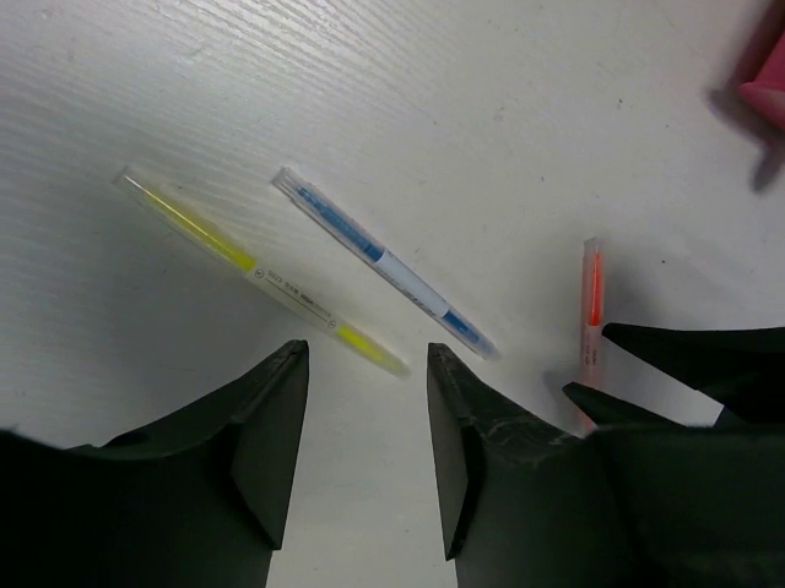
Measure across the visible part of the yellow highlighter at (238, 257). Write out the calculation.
True span ≈ 15.5 cm
Edges: (120, 174), (403, 374)
Span in the image = √((403 - 120)² + (374 - 174)²) = 347 px
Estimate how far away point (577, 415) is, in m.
0.328
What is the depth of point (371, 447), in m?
0.262
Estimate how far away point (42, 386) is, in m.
0.180
